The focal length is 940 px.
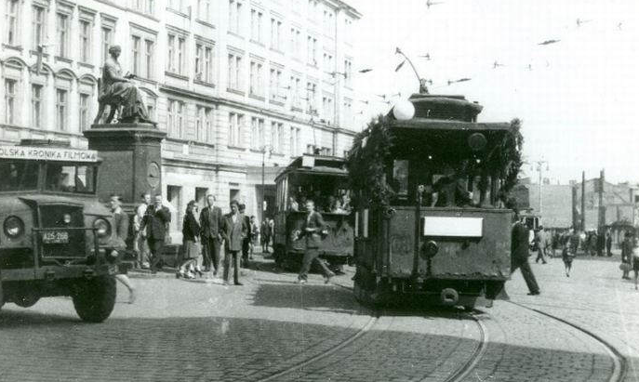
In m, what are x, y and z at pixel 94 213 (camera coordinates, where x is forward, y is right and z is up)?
(12.42, -2.96, -0.29)

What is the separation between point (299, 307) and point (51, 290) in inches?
176

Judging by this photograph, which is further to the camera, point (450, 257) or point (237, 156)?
point (237, 156)

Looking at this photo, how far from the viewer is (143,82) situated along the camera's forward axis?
3686 cm

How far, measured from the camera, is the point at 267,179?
50.0 meters

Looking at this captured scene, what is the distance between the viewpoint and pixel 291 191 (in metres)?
25.9

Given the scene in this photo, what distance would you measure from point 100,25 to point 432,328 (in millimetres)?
27725

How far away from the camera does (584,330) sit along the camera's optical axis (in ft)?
41.5

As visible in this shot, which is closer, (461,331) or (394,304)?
(461,331)

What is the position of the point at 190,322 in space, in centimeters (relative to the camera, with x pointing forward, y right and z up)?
(1243, -170, -174)

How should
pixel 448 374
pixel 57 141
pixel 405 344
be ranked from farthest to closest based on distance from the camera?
pixel 57 141, pixel 405 344, pixel 448 374

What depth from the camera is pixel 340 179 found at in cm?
2547

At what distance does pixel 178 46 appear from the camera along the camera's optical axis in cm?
3739

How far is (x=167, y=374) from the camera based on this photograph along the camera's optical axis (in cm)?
844

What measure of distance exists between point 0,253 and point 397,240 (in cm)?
545

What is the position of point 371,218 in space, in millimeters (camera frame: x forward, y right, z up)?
(14717, 811, -435)

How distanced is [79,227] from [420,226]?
4.77m

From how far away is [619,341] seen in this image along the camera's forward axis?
1167cm

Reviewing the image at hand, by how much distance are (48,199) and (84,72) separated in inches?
1177

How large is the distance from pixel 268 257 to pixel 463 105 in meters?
22.1

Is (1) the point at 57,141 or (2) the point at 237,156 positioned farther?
(2) the point at 237,156

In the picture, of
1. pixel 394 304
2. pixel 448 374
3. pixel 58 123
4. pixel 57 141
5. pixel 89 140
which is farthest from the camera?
pixel 58 123

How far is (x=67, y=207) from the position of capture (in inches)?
479
